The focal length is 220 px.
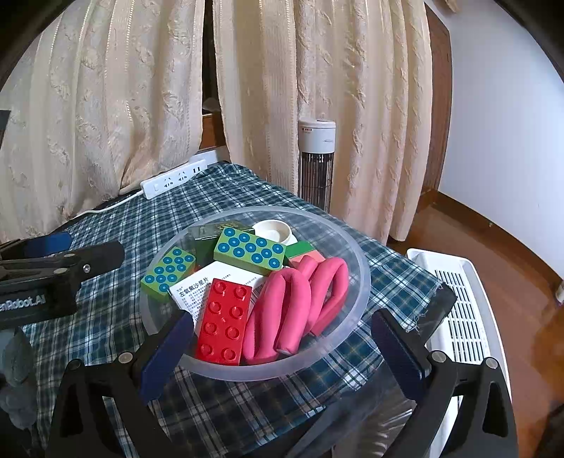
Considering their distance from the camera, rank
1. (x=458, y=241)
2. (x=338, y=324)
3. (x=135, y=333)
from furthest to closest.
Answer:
(x=458, y=241)
(x=135, y=333)
(x=338, y=324)

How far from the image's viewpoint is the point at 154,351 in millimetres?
66

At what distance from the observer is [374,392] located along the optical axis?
0.124 m

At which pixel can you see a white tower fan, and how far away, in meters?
(316,162), 0.626 meters

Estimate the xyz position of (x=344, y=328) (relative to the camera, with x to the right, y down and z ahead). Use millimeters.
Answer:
(43, 56, 141)

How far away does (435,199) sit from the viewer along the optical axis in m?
1.949

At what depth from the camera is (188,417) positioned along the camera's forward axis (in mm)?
113

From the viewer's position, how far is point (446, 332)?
0.272 metres

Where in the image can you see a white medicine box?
(208,285)

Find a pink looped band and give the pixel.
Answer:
[299,303]

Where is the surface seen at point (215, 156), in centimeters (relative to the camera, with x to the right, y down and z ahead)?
(-21.0, -28.7, 61.2)

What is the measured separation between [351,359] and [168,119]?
522 millimetres

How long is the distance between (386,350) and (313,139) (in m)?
0.599

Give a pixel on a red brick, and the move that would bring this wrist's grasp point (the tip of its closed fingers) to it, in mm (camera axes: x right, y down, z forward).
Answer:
[226, 320], offset (-41, 14, 13)

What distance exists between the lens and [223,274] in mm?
181

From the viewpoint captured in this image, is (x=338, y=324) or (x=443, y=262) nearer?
(x=338, y=324)

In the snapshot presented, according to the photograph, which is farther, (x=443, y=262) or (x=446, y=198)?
(x=446, y=198)

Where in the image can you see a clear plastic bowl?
(363, 282)

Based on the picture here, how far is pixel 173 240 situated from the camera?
237 mm

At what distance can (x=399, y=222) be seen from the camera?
4.179 feet

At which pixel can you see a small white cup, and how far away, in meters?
[271, 229], 0.266 meters

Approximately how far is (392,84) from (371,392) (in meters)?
1.136

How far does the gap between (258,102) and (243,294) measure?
55.4 cm
